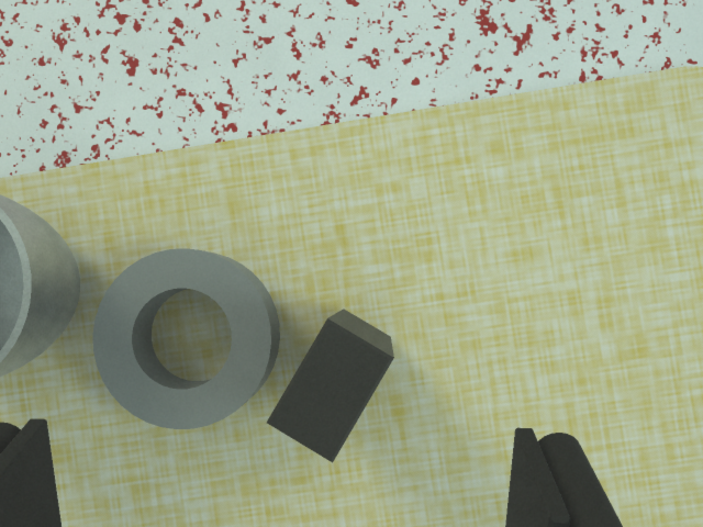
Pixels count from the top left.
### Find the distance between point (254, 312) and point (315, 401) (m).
0.062 m

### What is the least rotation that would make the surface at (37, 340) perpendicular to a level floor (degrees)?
4°

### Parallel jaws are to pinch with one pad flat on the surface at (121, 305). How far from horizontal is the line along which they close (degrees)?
90°

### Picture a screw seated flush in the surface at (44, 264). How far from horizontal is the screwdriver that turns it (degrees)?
2°

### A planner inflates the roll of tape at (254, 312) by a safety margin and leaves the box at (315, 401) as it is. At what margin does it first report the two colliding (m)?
0.011 m

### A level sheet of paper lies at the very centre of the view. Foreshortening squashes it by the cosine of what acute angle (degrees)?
3°

